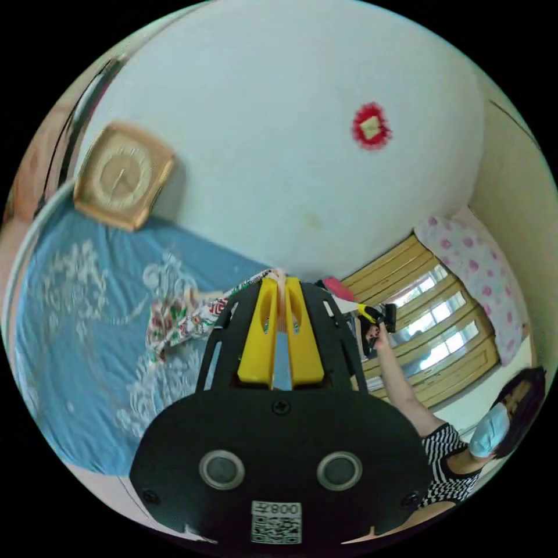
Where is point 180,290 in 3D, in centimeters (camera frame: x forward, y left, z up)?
(56.3, 38.7, -2.4)

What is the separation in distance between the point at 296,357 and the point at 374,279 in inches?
64.90

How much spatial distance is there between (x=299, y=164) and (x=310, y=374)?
77.4 cm

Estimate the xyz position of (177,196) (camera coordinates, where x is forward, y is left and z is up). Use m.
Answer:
(0.561, 0.443, 0.377)

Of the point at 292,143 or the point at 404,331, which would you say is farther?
the point at 404,331

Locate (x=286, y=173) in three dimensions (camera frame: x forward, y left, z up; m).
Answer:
(0.624, -0.026, 0.483)

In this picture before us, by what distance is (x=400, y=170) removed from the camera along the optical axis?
0.684 metres

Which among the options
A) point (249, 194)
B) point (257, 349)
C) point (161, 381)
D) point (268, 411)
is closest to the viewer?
point (268, 411)

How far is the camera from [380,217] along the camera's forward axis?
1012 millimetres

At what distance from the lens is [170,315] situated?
1.595 ft

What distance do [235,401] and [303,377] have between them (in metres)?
0.029

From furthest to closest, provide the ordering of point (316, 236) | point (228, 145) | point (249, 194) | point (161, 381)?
point (316, 236) → point (249, 194) → point (228, 145) → point (161, 381)

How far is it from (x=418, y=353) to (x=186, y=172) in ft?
6.590

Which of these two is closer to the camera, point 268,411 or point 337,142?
point 268,411

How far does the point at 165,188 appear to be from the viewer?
50.8cm

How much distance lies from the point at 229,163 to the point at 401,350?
182.2 centimetres

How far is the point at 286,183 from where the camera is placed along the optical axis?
2.181 feet

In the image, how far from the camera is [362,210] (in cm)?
92.2

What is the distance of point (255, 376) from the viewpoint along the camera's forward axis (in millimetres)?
61

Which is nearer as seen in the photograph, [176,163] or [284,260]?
[176,163]

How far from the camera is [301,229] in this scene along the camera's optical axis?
946mm

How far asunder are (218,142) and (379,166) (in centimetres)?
80.3

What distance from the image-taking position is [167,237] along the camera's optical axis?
617 millimetres
